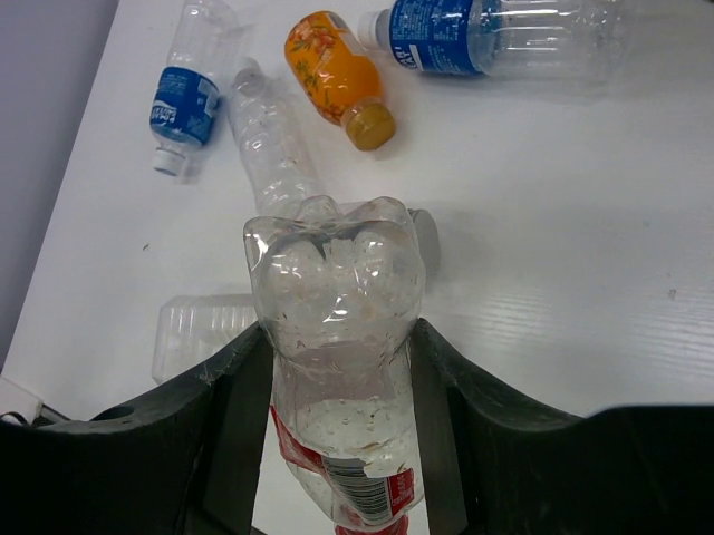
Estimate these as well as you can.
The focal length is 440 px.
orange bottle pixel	x=336, y=61
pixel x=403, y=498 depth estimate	16.7 centimeters
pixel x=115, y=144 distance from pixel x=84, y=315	25.0 centimeters
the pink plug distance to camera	pink plug not found
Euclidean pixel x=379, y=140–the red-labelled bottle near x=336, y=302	27.8 centimeters
